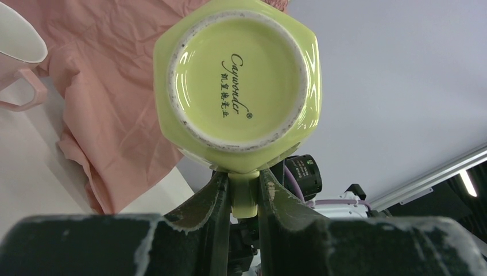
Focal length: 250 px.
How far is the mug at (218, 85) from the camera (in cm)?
9.6
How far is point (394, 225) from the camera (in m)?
0.033
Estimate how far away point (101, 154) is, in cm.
38.1
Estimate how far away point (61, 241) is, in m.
0.032
